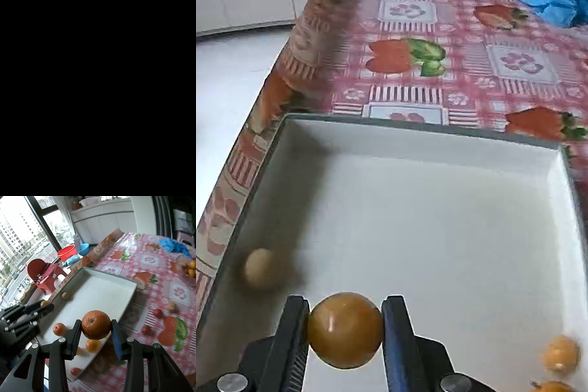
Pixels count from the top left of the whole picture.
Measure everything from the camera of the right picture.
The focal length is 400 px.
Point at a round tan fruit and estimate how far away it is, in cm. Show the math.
Location: (260, 270)
Edge pixels: (258, 248), (262, 290)
Size in the image = √((262 - 258)² + (290 - 248)²) = 42 px
Actual size ≈ 2.5 cm
Distance = focal length × actual size / size in the image = 400 × 2.5 / 42 = 23.8 cm
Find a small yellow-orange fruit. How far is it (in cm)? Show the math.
Location: (345, 331)
Edge pixels: (345, 292), (345, 369)
Size in the image = 369 - 292 = 77 px
Actual size ≈ 2.3 cm
Distance = focal length × actual size / size in the image = 400 × 2.3 / 77 = 11.9 cm
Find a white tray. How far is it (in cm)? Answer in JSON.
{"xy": [471, 165], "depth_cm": 29.5}
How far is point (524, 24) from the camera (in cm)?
45.2
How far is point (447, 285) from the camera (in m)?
0.238
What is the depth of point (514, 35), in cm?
43.2
